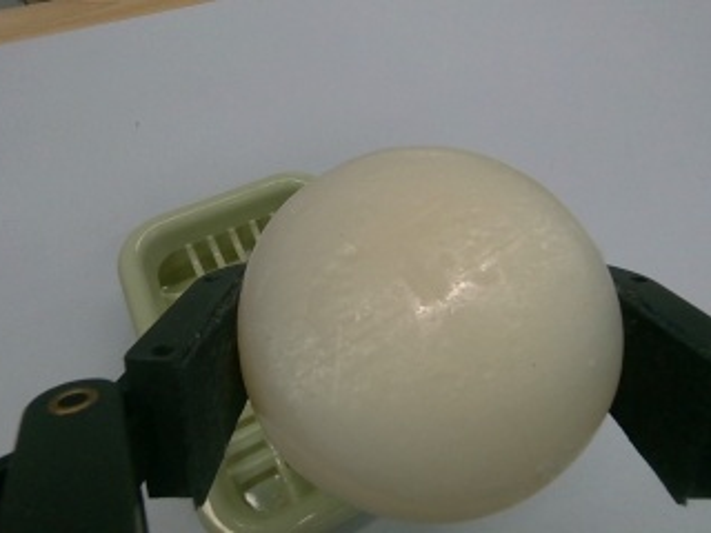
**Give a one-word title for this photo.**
Grasp

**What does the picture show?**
A dark gripper holds a smooth, cream-coloured round object above a pale green slotted dish on a whitish surface.

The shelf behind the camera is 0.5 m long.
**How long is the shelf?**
0.5 m

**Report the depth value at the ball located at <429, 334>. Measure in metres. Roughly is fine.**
0.07 m.

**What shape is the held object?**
Round, like a ball

